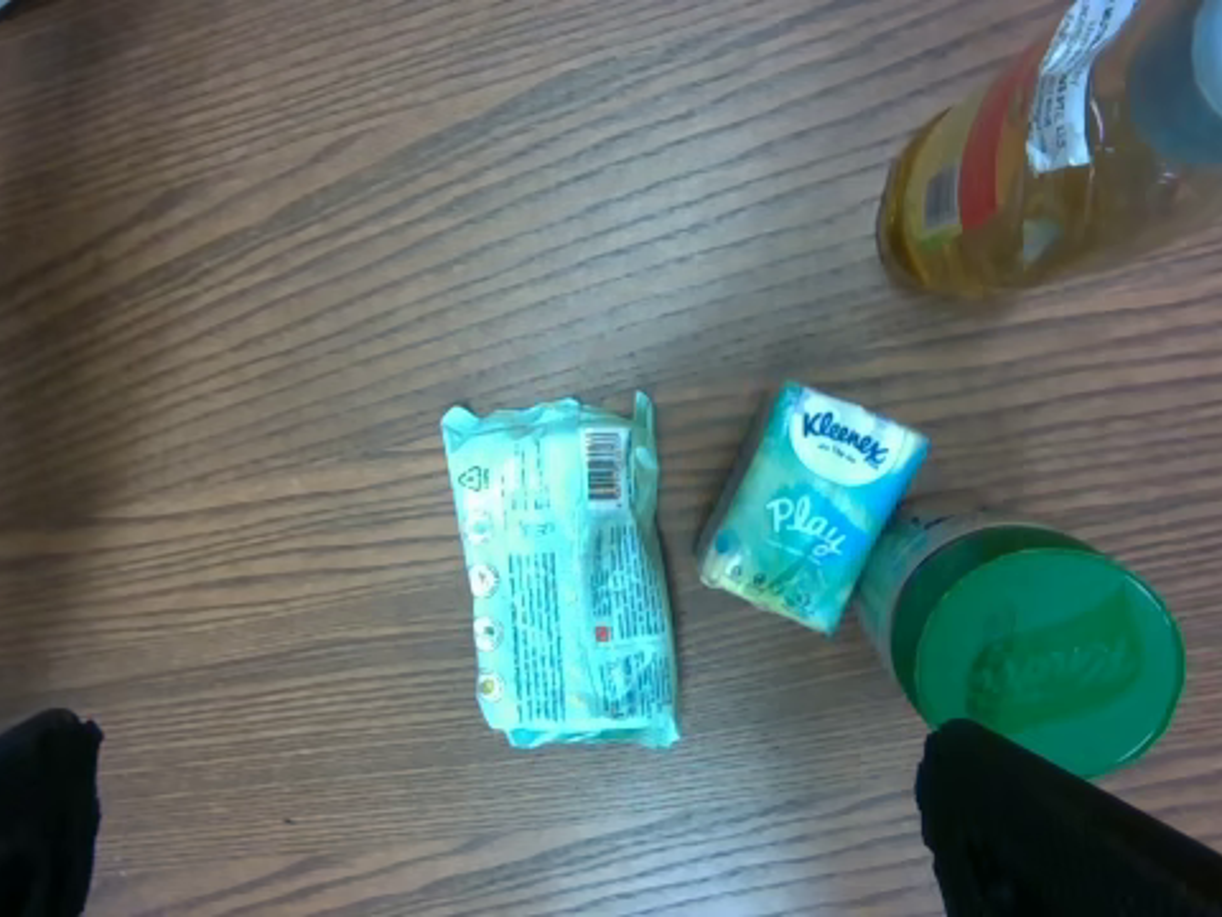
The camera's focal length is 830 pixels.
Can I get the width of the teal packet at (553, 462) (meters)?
0.069
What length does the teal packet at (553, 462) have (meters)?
0.122
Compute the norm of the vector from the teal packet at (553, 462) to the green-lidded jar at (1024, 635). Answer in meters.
0.151
